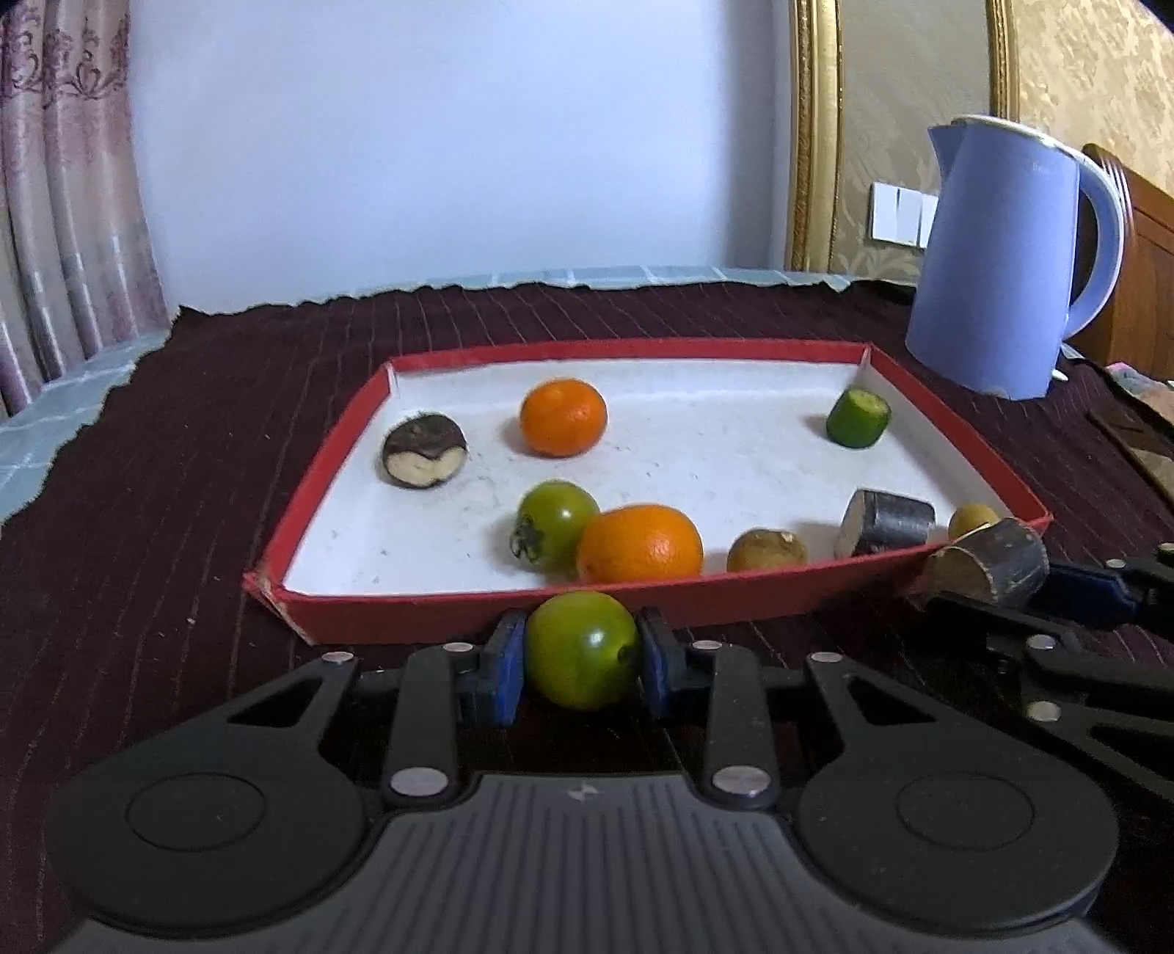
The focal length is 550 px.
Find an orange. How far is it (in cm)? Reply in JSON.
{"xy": [564, 415], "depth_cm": 26.5}
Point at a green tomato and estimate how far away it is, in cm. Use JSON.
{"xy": [580, 637], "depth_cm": 13.1}
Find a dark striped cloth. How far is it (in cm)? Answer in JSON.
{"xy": [128, 624], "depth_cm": 17.9}
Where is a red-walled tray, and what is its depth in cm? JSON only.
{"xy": [715, 425], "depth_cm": 30.1}
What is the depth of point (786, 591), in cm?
17.5
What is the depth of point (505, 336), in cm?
43.3
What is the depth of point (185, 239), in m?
0.800
